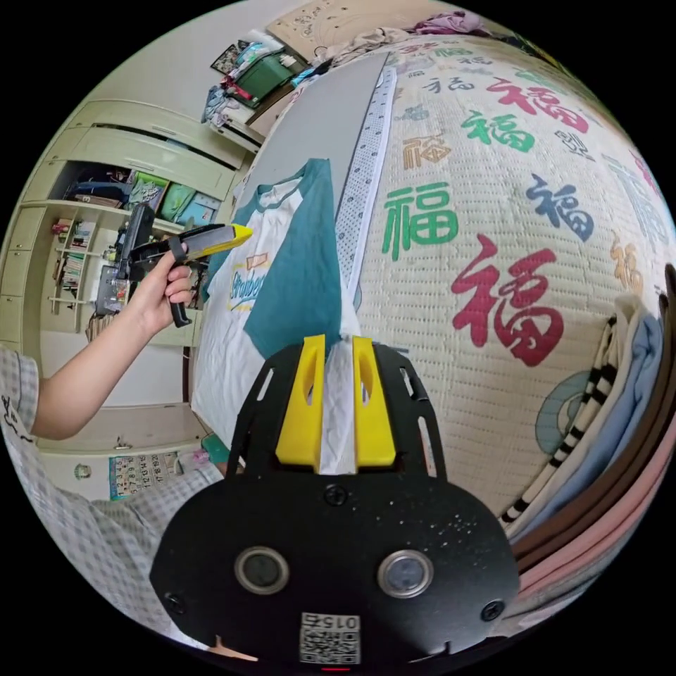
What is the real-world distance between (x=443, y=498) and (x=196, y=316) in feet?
8.57

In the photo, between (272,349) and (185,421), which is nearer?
(272,349)

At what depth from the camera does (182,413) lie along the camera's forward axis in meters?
2.24

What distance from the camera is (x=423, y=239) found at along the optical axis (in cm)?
21.3

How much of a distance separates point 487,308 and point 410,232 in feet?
0.44

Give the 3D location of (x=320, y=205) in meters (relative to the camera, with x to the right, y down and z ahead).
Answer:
(-0.034, -0.232, 0.284)

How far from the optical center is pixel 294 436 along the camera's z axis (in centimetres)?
6.6

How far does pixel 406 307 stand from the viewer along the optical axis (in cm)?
22.5

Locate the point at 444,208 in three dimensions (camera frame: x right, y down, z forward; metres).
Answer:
(0.130, -0.171, 0.193)

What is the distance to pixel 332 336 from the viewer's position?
0.26m

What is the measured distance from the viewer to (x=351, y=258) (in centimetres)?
26.4

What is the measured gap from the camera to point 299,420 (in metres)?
0.07

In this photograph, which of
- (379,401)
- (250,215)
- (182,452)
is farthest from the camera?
(182,452)

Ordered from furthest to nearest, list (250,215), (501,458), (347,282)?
(250,215), (347,282), (501,458)

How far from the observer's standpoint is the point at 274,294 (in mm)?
343

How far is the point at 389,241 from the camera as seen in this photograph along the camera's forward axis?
240mm

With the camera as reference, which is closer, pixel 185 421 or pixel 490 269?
pixel 490 269

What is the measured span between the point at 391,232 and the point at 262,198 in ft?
1.35

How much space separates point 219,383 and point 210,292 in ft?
1.02

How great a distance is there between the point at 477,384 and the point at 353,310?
0.581 feet

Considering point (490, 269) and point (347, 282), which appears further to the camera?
point (347, 282)

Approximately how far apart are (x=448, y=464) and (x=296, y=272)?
0.35m

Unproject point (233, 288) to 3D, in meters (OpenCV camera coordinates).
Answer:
(-0.275, -0.145, 0.455)
